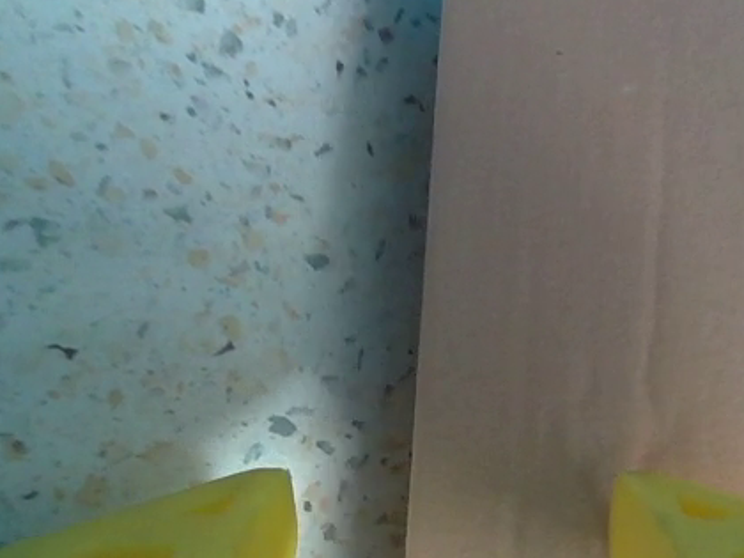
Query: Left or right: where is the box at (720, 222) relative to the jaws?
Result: right
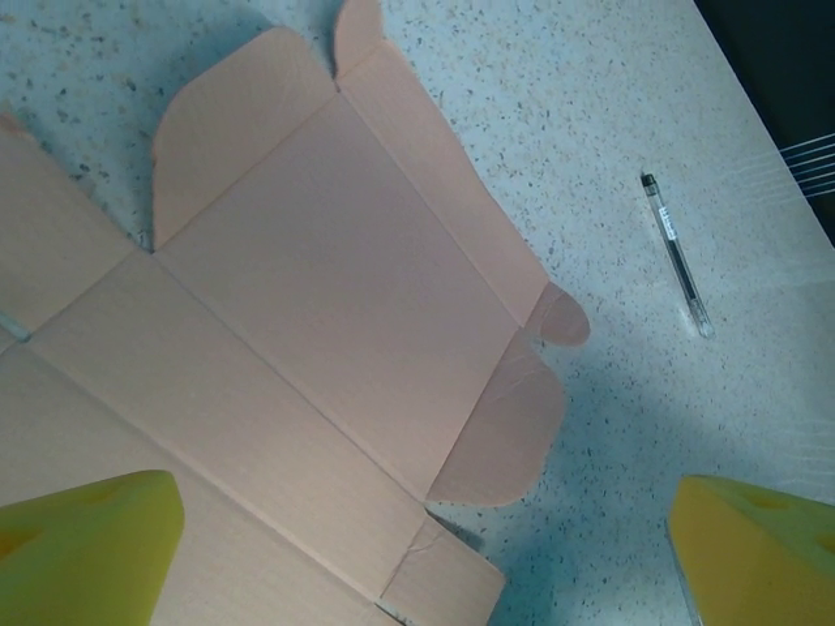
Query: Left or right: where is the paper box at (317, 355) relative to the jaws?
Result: left
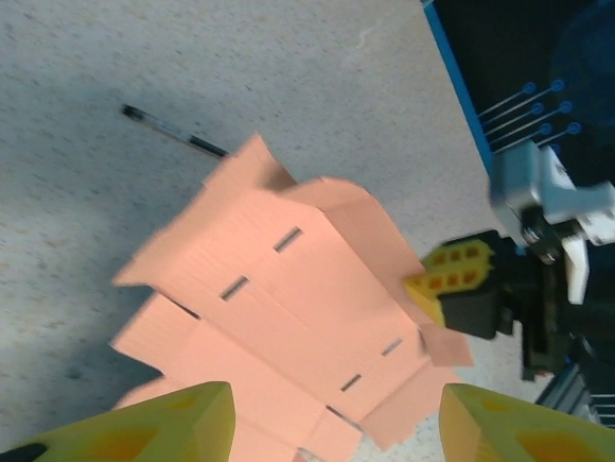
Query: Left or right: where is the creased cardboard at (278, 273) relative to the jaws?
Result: left
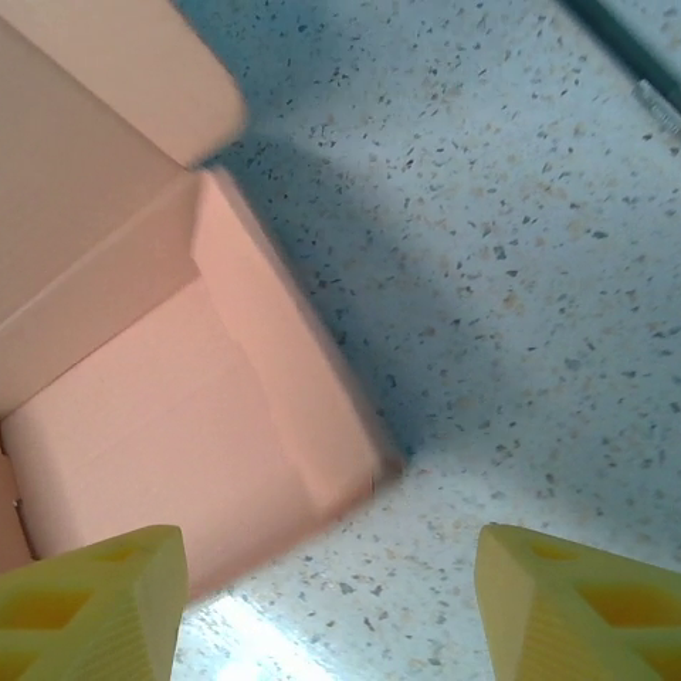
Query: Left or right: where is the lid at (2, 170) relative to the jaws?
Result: left
